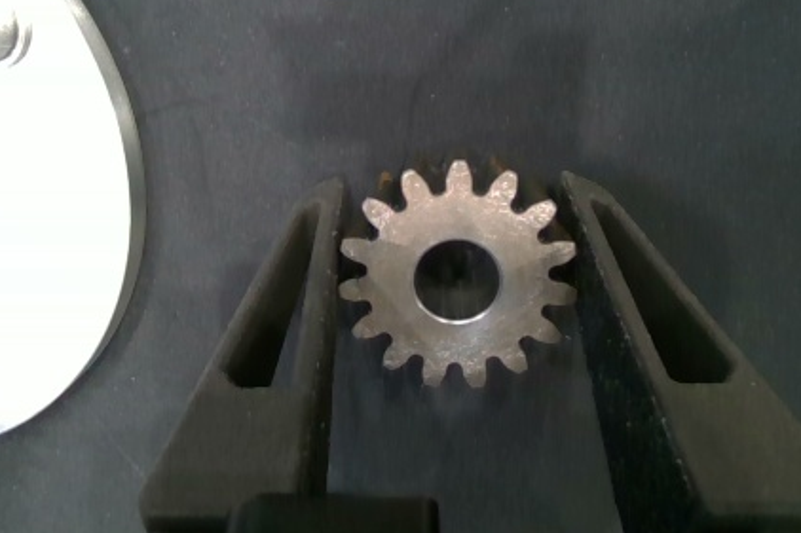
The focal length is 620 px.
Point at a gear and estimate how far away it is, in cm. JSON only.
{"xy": [456, 234], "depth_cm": 10.8}
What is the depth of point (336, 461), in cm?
15.0
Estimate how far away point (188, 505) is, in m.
0.064
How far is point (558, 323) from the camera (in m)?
0.131
